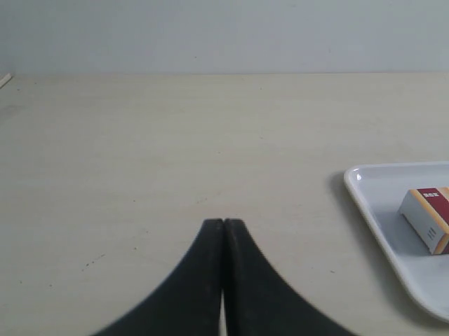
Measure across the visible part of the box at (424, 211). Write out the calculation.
Physical span ≈ 5.2 cm
Opposite edges: (424, 188), (424, 242)
Span in pixels = 242 - 188 = 54 px
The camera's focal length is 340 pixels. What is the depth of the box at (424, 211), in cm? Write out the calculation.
Depth = focal length * physical span / span in pixels = 340 * 5.2 / 54 = 32.7 cm
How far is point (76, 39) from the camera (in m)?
0.62
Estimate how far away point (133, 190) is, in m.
0.39
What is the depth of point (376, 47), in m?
0.66
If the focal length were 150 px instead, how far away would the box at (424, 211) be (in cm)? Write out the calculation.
Depth = focal length * physical span / span in pixels = 150 * 5.2 / 54 = 14.4 cm
